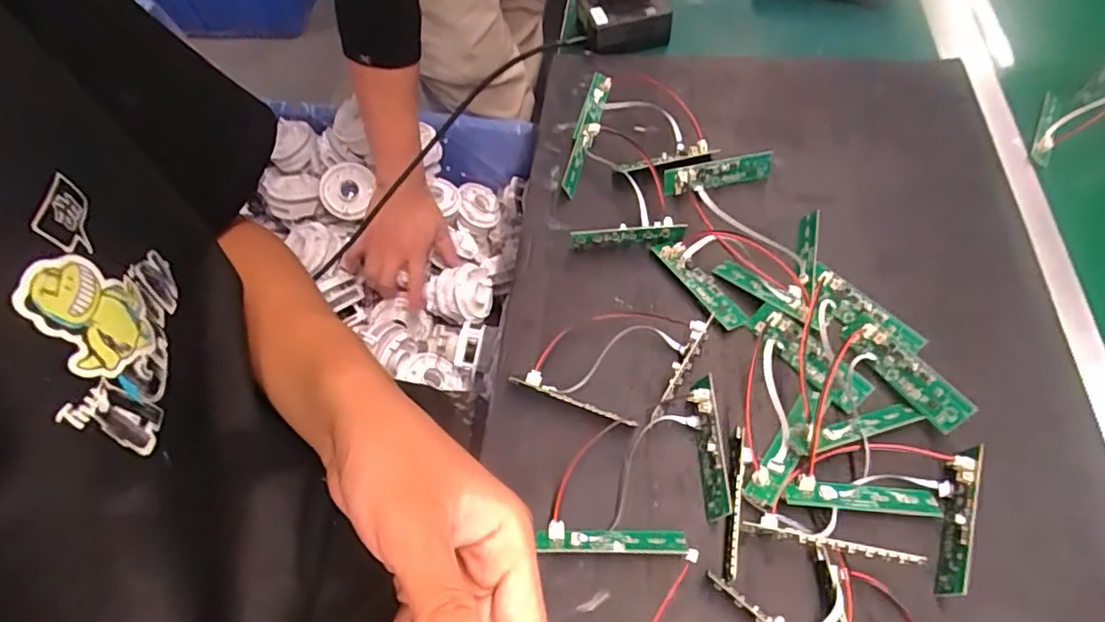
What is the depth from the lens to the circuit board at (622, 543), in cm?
32.0
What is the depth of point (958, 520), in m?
0.304
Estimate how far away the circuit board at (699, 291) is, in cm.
40.3
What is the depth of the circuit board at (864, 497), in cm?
32.2
